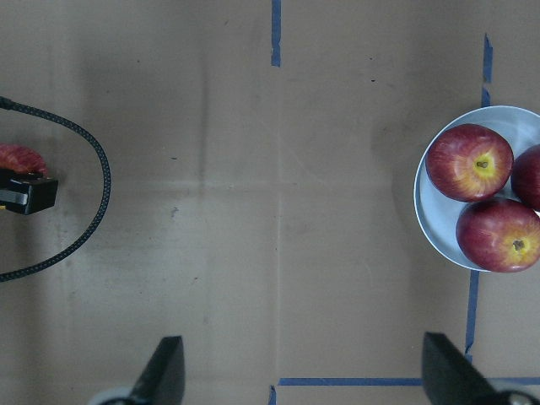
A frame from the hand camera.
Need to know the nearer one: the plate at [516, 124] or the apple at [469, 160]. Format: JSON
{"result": "apple"}
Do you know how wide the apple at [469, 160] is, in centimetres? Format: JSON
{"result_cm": 8}
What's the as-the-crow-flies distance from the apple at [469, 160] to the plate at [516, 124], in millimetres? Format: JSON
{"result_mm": 110}
